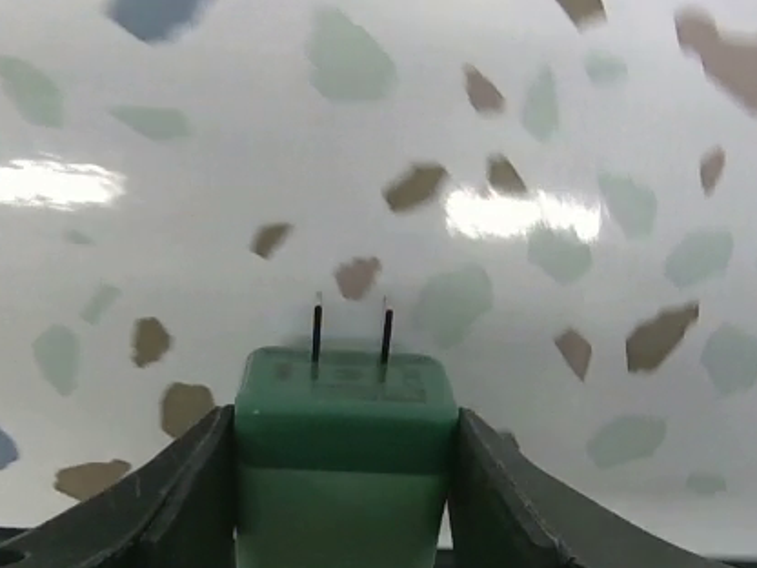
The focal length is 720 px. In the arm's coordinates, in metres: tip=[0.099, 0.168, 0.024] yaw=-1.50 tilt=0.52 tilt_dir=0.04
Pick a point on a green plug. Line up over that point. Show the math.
Green plug: pixel (343, 430)
Where the gripper would land: (344, 428)
Offset right in the picture ≈ 0.000 m
Offset up in the picture ≈ 0.011 m
Picture right, in the arm's axes = (cos(yaw), sin(yaw)) = (cos(-1.50), sin(-1.50)) = (0.071, -0.997)
Picture up, in the arm's axes = (-sin(yaw), cos(yaw)) = (0.997, 0.071)
Move = offset right · picture right + offset up · picture up = 0.000 · (0.071, -0.997) + 0.011 · (0.997, 0.071) = (0.011, 0.001) m
Target = tip + move = (0.099, 0.168) + (0.011, 0.001) = (0.110, 0.169) m
Distance to move = √(0.011² + 0.001²) = 0.011 m
Lined up to begin with (within 0.02 m)? 0.011 < 0.02, so yes
